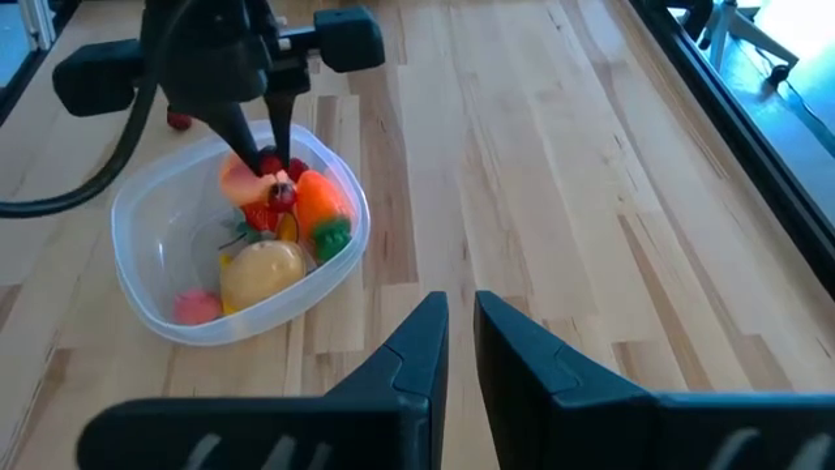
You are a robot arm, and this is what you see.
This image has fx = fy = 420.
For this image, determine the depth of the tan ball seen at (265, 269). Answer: ~28.6 centimetres
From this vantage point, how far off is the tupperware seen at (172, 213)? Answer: ~34.5 centimetres
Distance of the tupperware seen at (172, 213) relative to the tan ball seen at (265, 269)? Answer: ~12.2 centimetres
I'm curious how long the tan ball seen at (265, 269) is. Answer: ~5.9 centimetres
